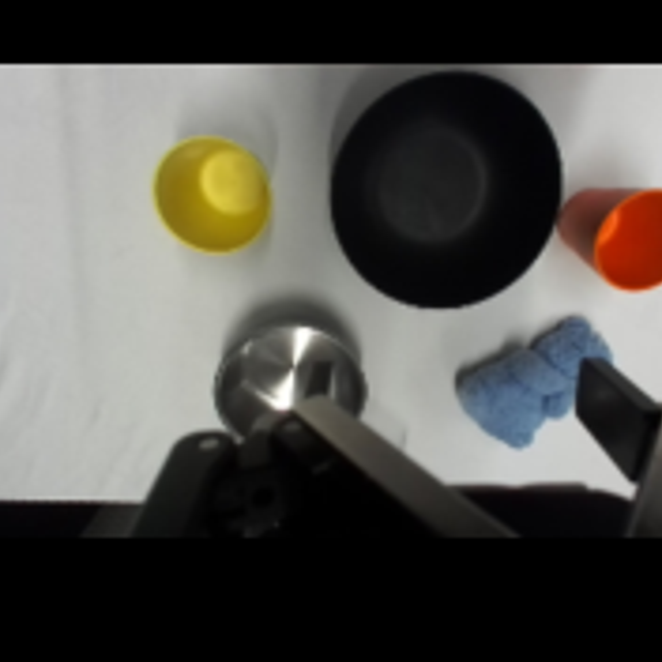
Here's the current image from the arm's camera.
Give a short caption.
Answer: Cups, bowls and cloth on white table
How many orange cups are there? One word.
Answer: One
the depth at pixel <468, 114>?
Answer: ~34.3 cm.
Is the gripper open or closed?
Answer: It is open
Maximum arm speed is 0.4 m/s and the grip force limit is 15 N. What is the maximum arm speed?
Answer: The maximum arm speed is 0.4 m/s.
How far back from the lens is the steel pan at <291, 370>?
Answer: ~44.0 cm.
